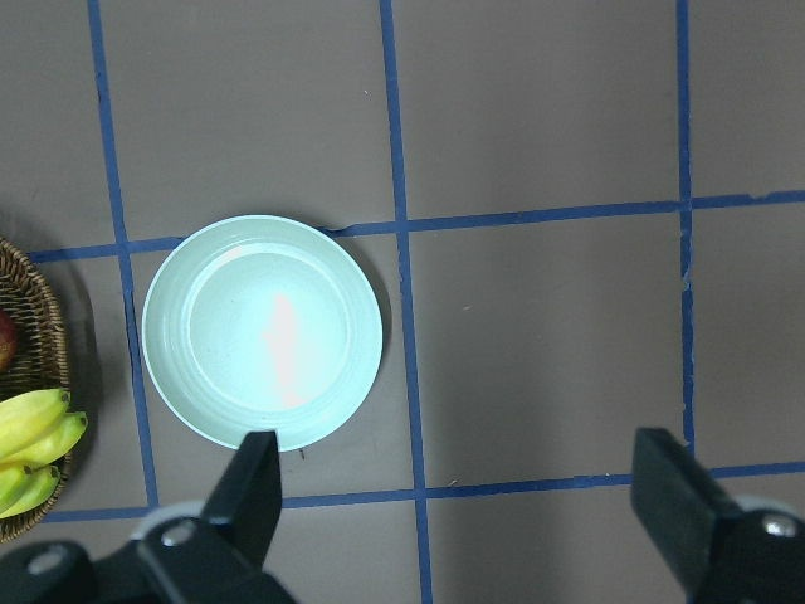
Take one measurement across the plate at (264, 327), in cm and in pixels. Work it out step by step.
Physical size ≈ 19.6 cm
Opposite edges: (142, 332), (381, 332)
Size in the image = 381 - 142 = 239 px
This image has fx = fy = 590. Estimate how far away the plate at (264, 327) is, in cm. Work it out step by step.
Depth = focal length * physical size / size in the image = 590 * 19.6 / 239 = 48.4 cm
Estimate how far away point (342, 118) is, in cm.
48.6
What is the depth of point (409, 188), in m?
0.492
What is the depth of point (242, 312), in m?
0.499
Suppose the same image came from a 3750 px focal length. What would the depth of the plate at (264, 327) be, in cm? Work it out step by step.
Depth = focal length * physical size / size in the image = 3750 * 19.6 / 239 = 307.5 cm
